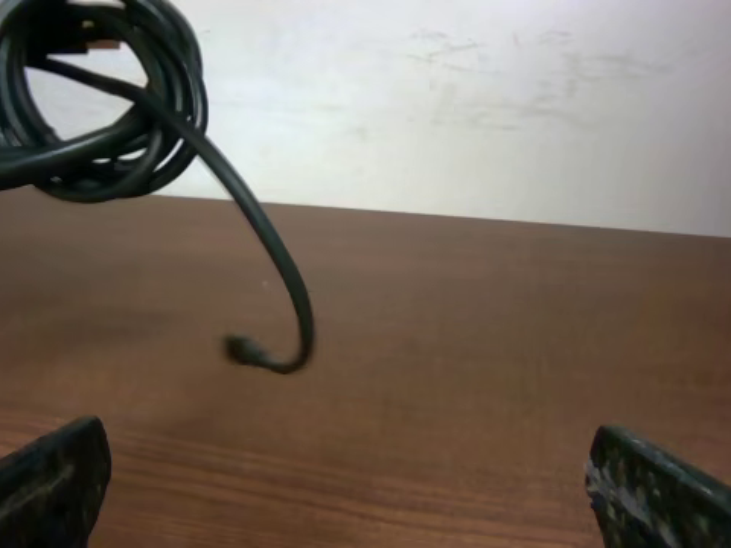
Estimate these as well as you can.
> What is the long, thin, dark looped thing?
It looks like a black cable.
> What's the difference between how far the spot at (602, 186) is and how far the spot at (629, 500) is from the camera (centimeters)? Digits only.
50.0
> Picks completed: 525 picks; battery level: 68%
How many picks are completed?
525 picks
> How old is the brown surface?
Can't tell from the photo
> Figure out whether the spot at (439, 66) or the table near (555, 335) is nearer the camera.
table near (555, 335)
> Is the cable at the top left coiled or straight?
Mostly coiled, one end hanging loose
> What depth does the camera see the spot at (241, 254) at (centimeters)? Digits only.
51.9
